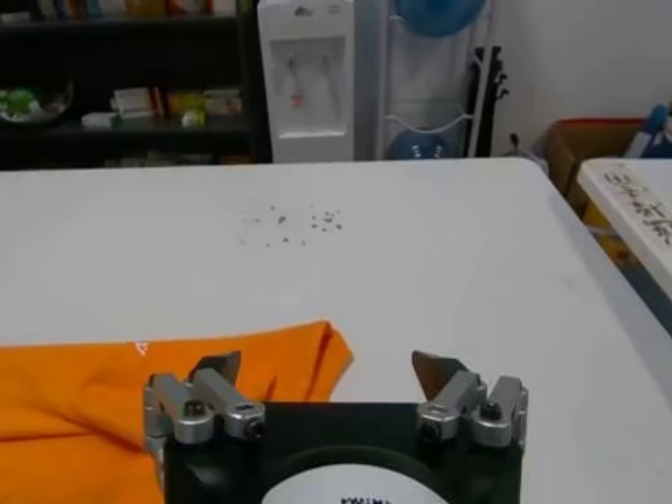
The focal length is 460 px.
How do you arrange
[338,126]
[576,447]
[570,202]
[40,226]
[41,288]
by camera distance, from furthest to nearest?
[570,202] > [338,126] > [40,226] > [41,288] > [576,447]

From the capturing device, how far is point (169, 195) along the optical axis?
0.59m

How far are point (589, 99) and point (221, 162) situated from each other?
1.52 metres

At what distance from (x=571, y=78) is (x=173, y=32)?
1.54 meters

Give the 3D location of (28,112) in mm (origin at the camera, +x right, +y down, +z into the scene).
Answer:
(-1173, -529, 1643)

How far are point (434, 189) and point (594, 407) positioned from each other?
0.32m

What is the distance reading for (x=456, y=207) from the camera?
1.815ft

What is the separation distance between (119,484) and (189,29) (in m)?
1.74

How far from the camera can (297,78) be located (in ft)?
4.88

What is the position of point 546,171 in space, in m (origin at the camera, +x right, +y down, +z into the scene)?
(0.785, -0.299, 1.750)

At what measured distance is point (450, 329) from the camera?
39.5 centimetres

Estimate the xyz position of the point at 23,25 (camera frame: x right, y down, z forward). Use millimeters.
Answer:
(-1116, -810, 1543)

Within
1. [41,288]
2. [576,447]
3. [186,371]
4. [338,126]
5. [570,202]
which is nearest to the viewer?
[576,447]

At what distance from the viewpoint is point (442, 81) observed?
1.83 m

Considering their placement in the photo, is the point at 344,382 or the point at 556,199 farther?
the point at 556,199

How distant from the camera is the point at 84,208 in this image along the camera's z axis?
574 mm

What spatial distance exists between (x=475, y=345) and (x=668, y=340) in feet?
0.50

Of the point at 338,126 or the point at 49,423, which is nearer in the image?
the point at 49,423

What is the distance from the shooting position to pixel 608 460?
11.79 inches

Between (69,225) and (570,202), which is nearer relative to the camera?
(69,225)

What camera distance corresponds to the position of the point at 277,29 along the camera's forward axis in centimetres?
138.0

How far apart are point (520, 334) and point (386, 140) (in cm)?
143.5

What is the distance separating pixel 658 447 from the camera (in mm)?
307
